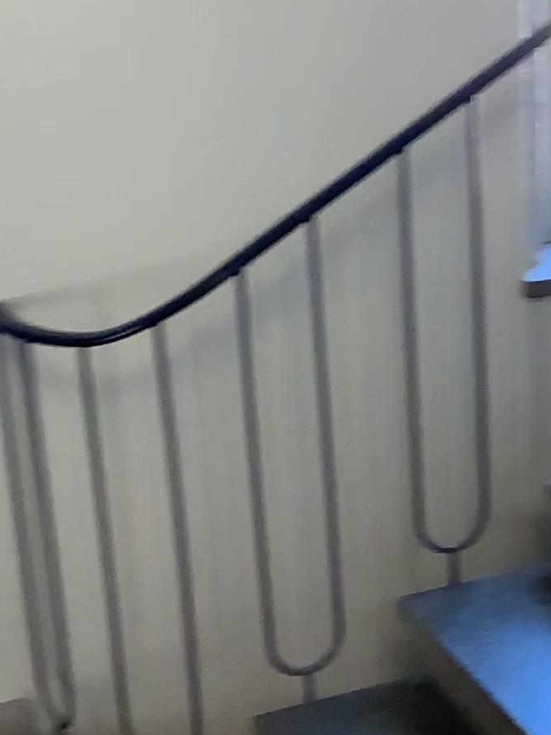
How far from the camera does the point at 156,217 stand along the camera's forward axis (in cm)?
250

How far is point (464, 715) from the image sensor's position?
2219 millimetres

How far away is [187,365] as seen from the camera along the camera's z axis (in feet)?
8.56

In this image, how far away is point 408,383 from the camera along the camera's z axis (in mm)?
2765

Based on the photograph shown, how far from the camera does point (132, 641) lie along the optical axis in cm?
277

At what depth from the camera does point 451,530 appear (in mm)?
2877

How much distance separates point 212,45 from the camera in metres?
2.43

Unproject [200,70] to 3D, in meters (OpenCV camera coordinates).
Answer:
(-0.14, -0.56, 2.44)

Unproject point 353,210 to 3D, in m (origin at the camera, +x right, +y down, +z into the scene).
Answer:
(0.16, -0.31, 2.61)

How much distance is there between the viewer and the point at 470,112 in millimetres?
2611

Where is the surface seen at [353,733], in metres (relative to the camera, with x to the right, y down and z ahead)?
(0.14, 0.66, 2.45)

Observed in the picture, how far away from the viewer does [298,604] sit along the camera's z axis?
2839 mm
